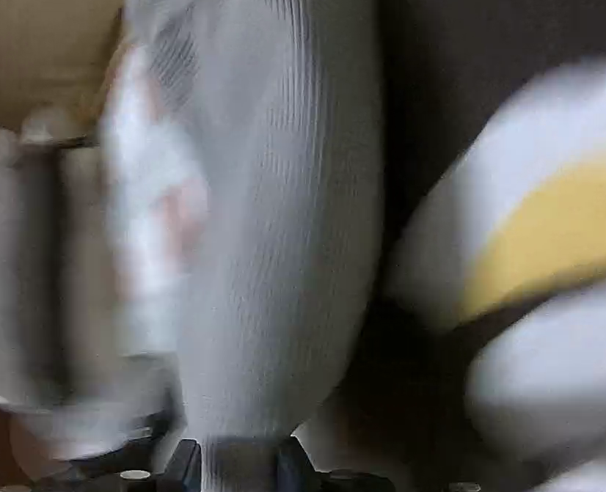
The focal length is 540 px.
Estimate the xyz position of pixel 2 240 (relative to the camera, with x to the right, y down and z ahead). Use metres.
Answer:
(-0.331, -0.015, 0.547)

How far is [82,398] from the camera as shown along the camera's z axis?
56.1 cm

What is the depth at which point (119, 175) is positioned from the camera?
1.956 ft

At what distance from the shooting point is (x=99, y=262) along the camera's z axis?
0.616m

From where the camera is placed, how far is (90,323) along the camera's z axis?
0.590 metres

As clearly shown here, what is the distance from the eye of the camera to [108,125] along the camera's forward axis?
62.3 centimetres

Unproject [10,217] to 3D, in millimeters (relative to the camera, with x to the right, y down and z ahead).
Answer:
(-327, -41, 559)

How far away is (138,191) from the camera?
53.5cm

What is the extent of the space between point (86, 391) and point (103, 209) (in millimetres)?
219

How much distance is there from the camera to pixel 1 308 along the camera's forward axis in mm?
534

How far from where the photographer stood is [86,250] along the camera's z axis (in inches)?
24.00

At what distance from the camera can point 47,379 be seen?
547mm

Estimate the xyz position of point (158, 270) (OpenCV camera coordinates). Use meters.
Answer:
(-0.133, 0.022, 0.493)
